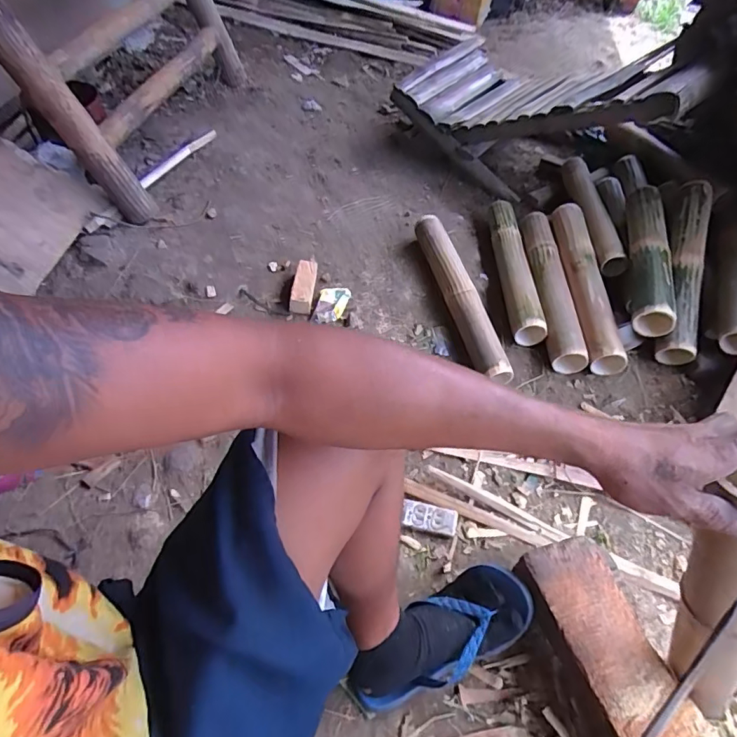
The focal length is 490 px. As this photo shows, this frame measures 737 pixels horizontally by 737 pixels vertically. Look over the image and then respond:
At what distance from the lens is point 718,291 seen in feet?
3.519

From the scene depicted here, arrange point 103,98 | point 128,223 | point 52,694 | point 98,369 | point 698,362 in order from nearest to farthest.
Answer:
point 98,369
point 52,694
point 698,362
point 128,223
point 103,98

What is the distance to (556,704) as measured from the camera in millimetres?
617

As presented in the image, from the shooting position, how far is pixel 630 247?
1.128 m

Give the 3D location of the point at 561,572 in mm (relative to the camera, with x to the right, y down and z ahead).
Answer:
(251, 264, 630)

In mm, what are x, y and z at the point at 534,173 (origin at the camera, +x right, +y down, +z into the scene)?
(541, -634, 1586)

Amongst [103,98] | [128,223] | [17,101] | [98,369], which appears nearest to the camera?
[98,369]

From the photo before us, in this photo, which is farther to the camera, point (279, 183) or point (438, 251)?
point (279, 183)

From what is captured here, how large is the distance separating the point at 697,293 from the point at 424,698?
3.242 ft

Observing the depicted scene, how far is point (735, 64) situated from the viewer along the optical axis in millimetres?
1318

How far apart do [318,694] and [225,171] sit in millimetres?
1412

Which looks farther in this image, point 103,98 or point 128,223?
point 103,98

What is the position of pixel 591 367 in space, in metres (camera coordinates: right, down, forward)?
(0.465, -0.002, 1.014)

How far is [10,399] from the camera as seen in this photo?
18.9 cm

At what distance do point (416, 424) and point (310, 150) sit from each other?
147.5cm

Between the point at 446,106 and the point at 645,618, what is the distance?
5.113 ft

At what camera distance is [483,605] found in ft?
2.140

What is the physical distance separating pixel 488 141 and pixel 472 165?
80 mm

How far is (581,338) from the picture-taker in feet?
3.296

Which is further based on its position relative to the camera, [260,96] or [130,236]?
[260,96]

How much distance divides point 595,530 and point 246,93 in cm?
194.0

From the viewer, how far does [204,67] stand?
1853 millimetres

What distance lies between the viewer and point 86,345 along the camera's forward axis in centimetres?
21.2
